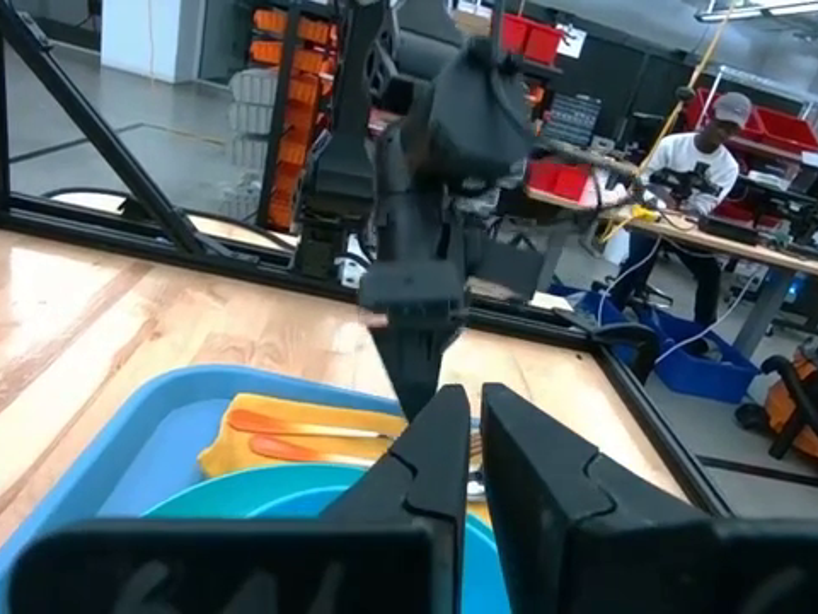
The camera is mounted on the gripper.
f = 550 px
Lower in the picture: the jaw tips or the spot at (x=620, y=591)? The spot at (x=620, y=591)
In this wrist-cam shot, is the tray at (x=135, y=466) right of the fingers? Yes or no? No
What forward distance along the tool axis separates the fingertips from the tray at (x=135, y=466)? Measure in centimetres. 20.3
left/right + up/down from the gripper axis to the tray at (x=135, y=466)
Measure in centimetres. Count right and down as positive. -19.5, 16.4
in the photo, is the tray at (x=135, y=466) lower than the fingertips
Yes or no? Yes
